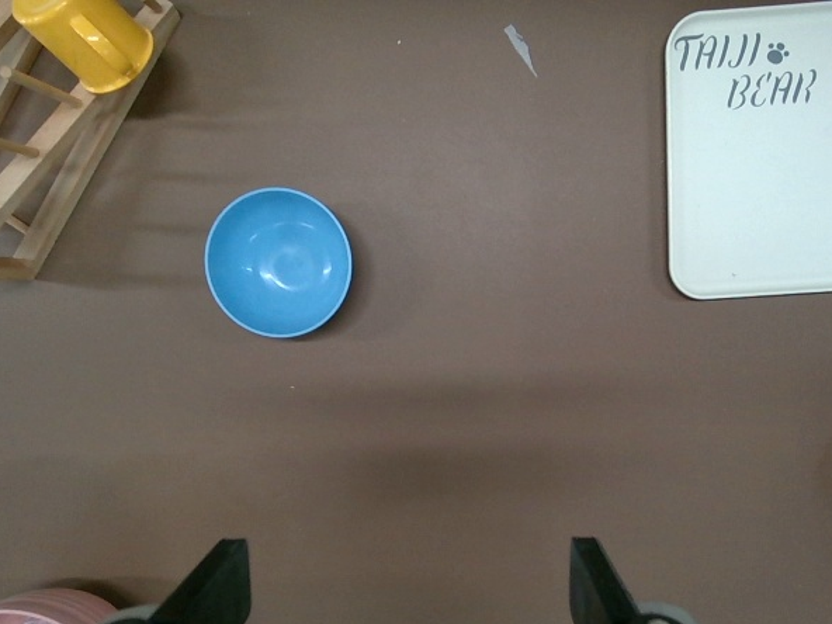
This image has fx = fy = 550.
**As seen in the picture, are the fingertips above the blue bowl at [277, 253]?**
no

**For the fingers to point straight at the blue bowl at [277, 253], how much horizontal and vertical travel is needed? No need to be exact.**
0.15 metres left / 0.12 metres up

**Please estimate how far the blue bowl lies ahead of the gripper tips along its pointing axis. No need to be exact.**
0.37 metres

